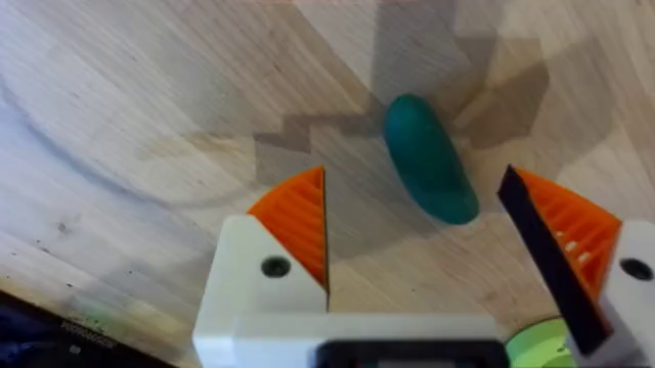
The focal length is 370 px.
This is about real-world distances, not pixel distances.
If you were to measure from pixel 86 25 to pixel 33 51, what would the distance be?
0.032m

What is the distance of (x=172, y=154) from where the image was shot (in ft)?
0.710

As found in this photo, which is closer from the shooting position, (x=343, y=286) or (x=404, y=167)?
(x=404, y=167)

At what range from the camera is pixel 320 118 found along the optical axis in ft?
0.684

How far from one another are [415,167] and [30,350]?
0.990 feet

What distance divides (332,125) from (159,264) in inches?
6.00

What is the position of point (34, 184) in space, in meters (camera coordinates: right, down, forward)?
(-0.173, -0.002, 0.222)

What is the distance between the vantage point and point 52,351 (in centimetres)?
27.2

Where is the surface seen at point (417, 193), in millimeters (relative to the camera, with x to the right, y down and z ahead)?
(53, 3, 212)

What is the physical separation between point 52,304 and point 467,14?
0.328 meters

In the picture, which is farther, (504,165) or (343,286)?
(343,286)

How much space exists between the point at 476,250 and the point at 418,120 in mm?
119

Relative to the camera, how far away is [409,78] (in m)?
0.200

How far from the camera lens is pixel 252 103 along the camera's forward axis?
0.204 metres

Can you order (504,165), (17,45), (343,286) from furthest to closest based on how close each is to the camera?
(343,286) → (504,165) → (17,45)

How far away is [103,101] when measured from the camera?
0.658 feet

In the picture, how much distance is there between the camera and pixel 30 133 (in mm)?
207

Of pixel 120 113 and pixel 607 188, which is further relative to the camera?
pixel 607 188

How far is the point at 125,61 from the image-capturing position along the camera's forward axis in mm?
191

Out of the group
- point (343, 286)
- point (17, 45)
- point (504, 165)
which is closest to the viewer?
point (17, 45)

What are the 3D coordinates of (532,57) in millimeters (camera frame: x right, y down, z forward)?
(110, -69, 197)

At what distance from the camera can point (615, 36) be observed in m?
0.193

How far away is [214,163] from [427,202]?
4.95 inches
